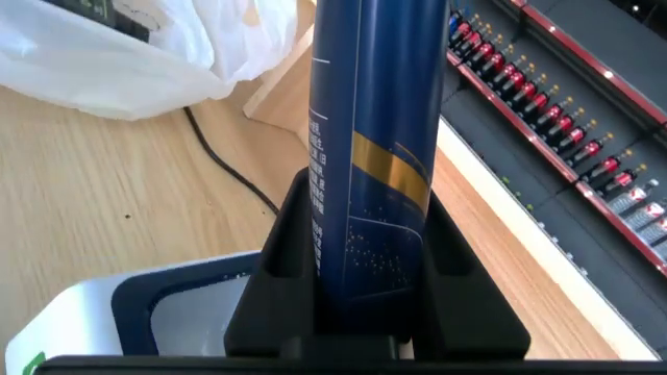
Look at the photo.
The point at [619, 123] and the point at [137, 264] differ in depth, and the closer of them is the point at [137, 264].
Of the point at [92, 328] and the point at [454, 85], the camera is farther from the point at [454, 85].
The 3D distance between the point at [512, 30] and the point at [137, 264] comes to 84.7 in.
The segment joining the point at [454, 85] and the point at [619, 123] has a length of 31.8 in.
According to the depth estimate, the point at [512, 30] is 72.4 in from the camera.
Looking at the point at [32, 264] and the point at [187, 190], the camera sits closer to the point at [32, 264].
